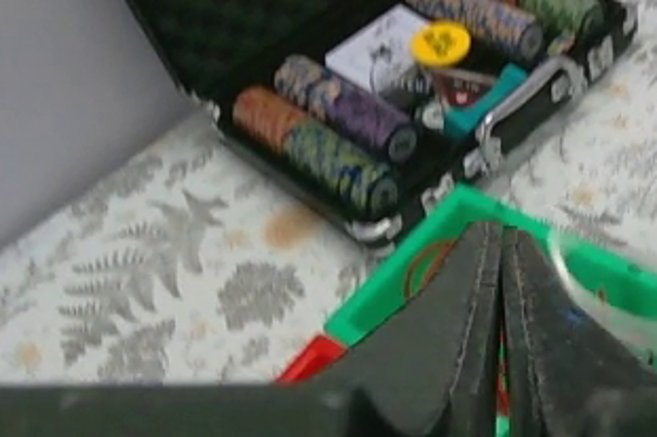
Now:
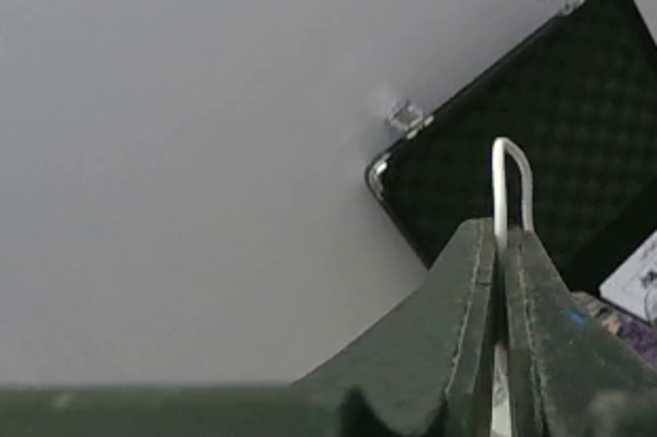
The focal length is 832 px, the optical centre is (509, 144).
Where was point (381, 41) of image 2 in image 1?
out of view
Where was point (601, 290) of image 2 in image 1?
[326, 59]
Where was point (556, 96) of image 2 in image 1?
out of view
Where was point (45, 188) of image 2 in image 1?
out of view
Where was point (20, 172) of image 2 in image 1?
out of view
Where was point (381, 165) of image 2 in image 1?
out of view
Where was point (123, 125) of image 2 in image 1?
out of view
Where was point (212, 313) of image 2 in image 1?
out of view
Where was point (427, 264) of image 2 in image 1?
out of view
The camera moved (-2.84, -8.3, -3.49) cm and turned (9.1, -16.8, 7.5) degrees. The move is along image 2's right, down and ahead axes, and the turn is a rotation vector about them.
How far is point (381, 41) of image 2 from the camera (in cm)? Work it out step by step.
Match in image 1: out of view, so can't triangulate
Depth by eye ≈ 67.9 cm
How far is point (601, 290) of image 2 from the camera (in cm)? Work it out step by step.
Match in image 1: (326, 59)
Lens distortion: small
With the camera's turn undone = (326, 59) rotated by (-9.1, 16.8, -7.5) degrees = (572, 201)
Shift in y = 201 - 290 = -89 px
Pixels from centre = 201 - 144 = 57 px
Depth = (focal length · move down - pixels from centre · move ahead) / shift = (832 · (-8.3) - 57 · (-3.49)) / (-89) = (-6905.6 - (-198.93)) / (-89) = -6706.67 / (-89) = 75.4 cm
